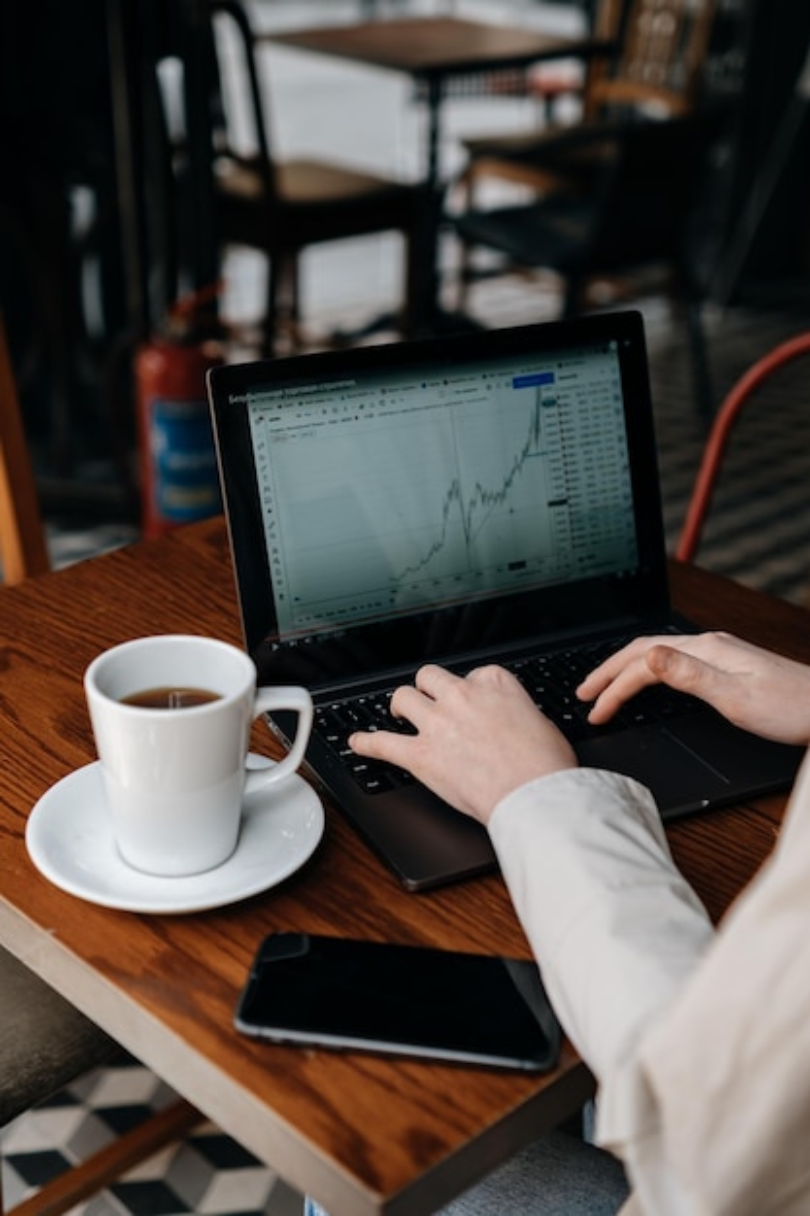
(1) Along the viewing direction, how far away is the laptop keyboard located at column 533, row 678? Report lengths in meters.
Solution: Looks like 1.35 meters.
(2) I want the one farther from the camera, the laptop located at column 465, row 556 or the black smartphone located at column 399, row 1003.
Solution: The laptop is more distant.
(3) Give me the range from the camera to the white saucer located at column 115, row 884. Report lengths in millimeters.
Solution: The white saucer located at column 115, row 884 sits about 1126 millimeters away.
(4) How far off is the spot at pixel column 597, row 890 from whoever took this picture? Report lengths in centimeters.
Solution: Roughly 106 centimeters.
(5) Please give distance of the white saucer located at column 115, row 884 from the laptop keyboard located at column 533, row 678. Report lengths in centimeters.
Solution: About 34 centimeters apart.
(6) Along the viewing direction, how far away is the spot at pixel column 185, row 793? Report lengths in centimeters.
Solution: The depth is 110 centimeters.
